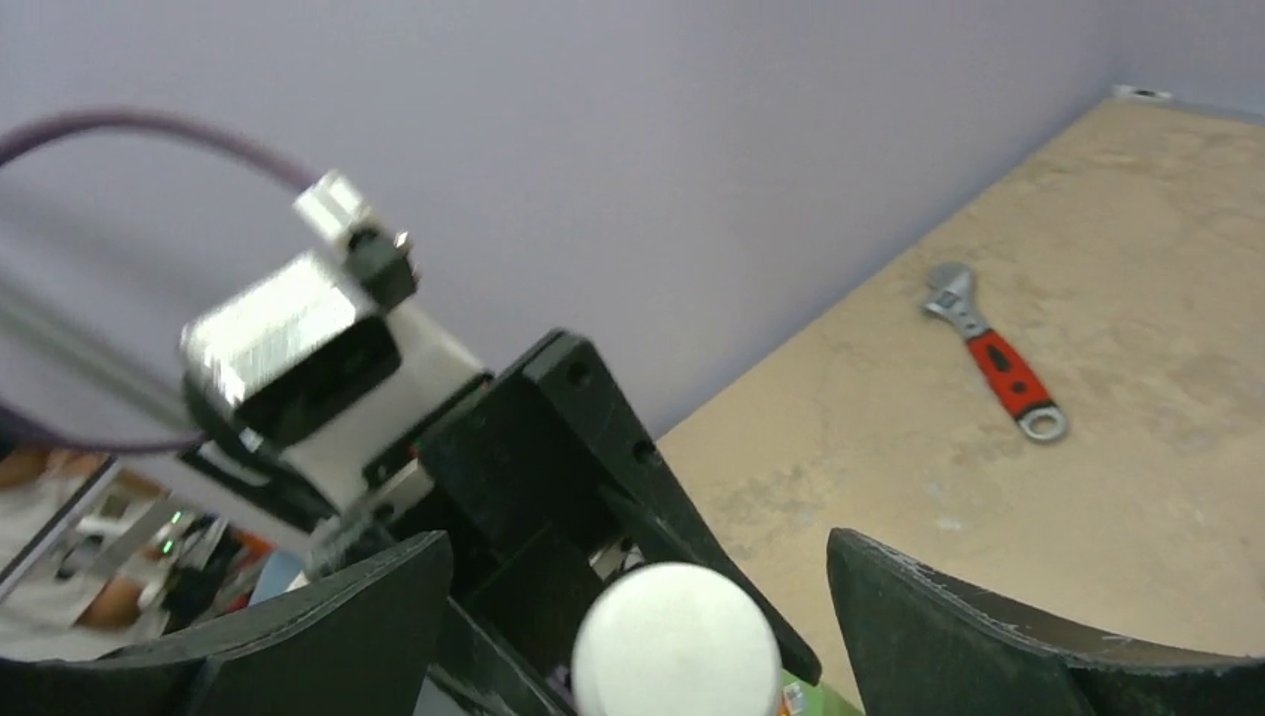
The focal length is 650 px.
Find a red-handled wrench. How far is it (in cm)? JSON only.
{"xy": [1025, 399], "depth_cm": 54.8}
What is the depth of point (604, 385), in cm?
20.2
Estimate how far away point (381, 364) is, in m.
0.182
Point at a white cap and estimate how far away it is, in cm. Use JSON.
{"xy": [673, 657], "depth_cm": 13.1}
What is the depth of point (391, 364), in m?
0.186
